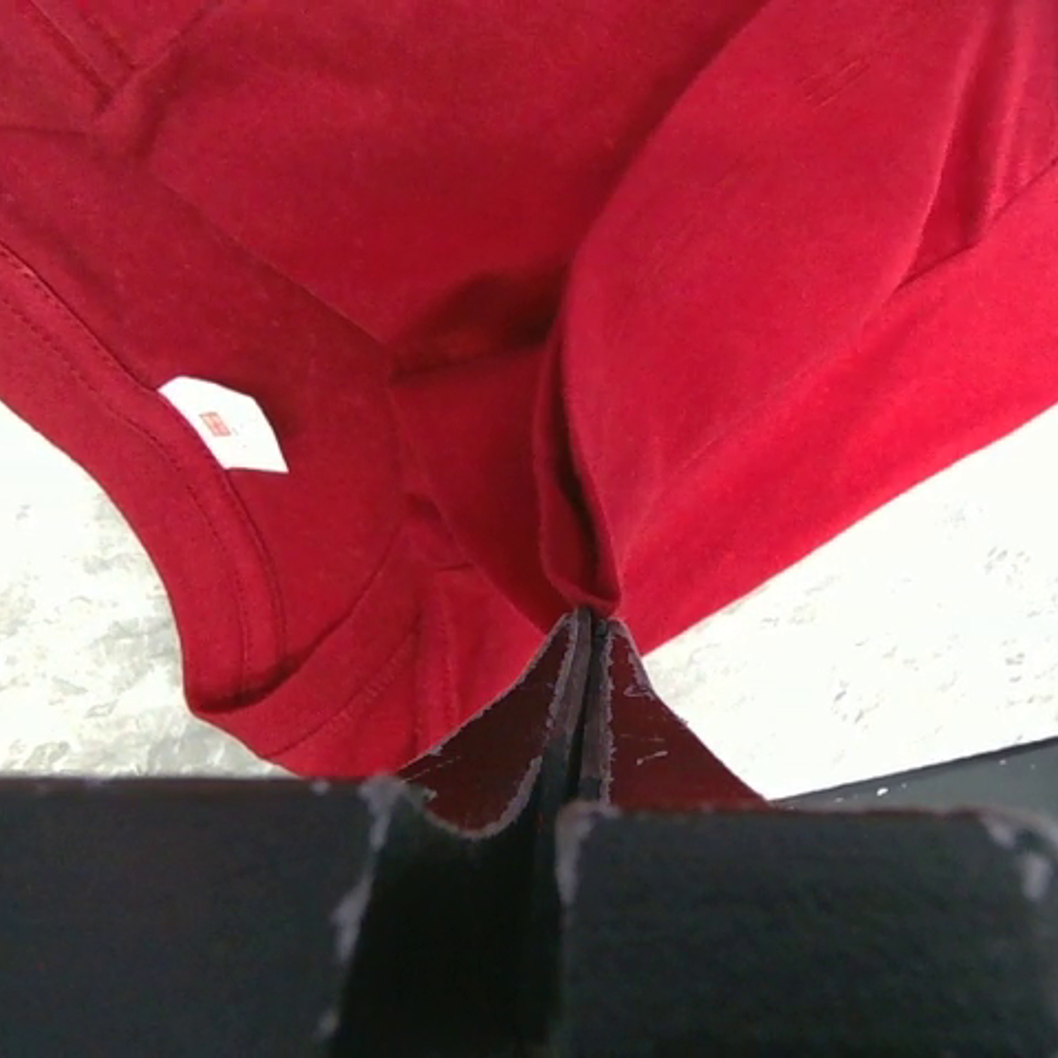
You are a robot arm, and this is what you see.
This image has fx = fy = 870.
The object referred to as the white neck label at (x=230, y=424) is roughly 3 centimetres long.
The range from the camera to the red t-shirt at (x=598, y=303) is 19 centimetres.
